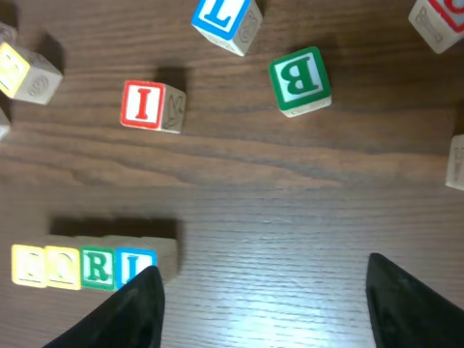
**A point further along the ray from the yellow-faced cube seen at [29, 275] past the red-lettered cube seen at [154, 101] lies on which side of the red-lettered cube seen at [154, 101], left or right?**
right

**Is it false that the yellow-faced cube seen at [29, 275] sits left of the photo's centre?**
no

